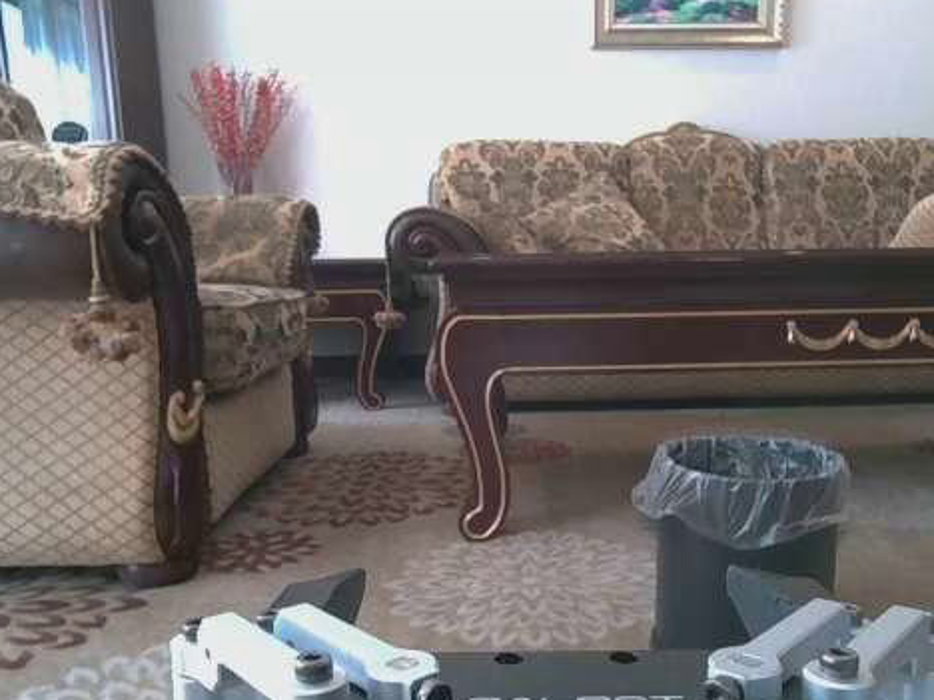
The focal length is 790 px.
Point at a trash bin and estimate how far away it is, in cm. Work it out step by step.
Position in the image: (733, 501)
Edges: (657, 542), (835, 542)
Size in pixels = 835 - 657 = 178 px
Real size ≈ 20.0 cm
Depth = focal length × real size / size in pixels = 790 × 20.0 / 178 = 88.8 cm
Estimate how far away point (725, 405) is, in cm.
259.6
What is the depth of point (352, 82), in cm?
323.3
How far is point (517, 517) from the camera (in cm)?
155.1
